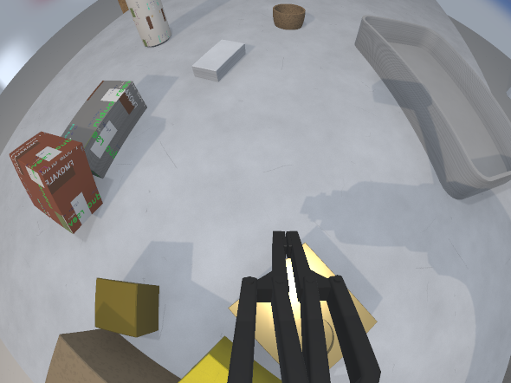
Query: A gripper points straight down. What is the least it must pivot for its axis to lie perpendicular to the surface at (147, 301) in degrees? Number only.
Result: 90
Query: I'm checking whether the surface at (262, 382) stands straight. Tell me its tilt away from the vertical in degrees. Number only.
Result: 0
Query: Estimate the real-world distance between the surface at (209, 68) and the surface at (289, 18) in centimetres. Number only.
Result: 17.2
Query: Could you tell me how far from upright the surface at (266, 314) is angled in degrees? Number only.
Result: 90
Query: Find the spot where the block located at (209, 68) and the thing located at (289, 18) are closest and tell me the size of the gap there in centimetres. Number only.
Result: 9.8
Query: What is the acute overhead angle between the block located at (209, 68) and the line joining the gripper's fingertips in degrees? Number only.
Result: 64
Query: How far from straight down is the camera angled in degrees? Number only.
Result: 24
